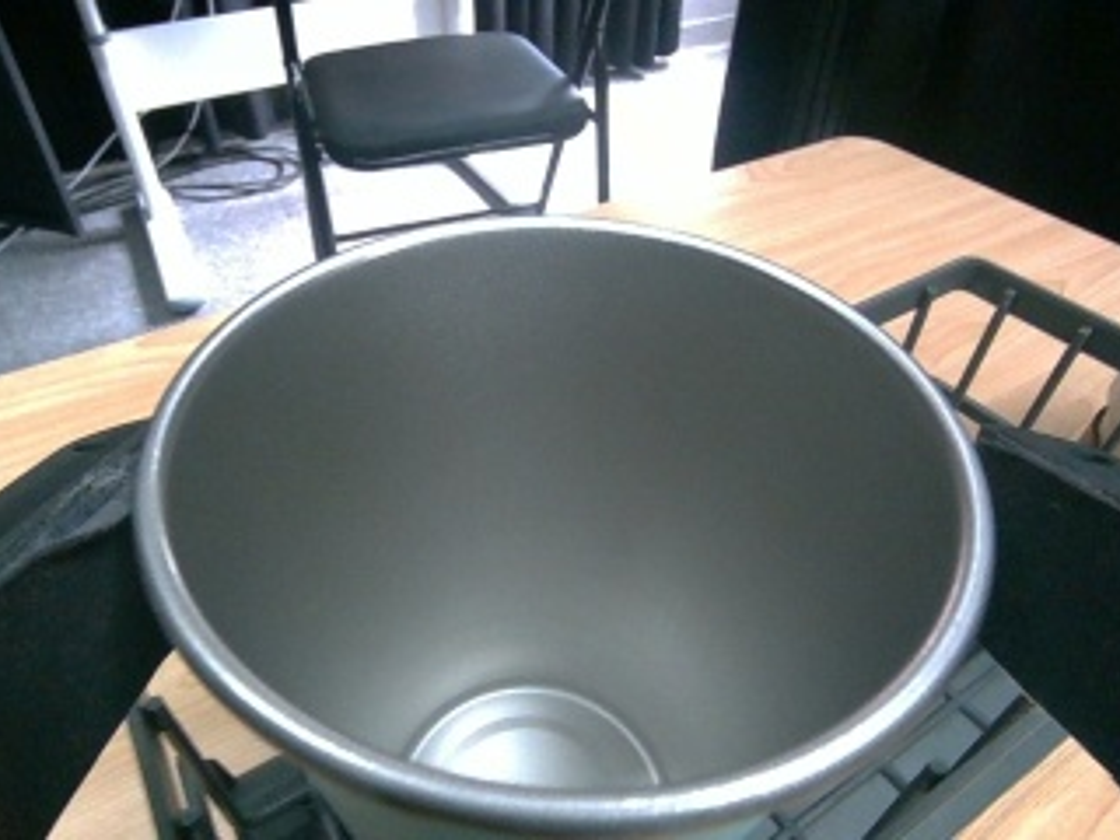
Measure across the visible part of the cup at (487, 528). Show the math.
Actual size ~ 7.4 cm
Edges: (134, 528), (992, 528)
Apparent size = 992 - 134 = 858 px
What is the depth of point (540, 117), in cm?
100.8
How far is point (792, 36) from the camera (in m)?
1.26
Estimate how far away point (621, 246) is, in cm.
11.2
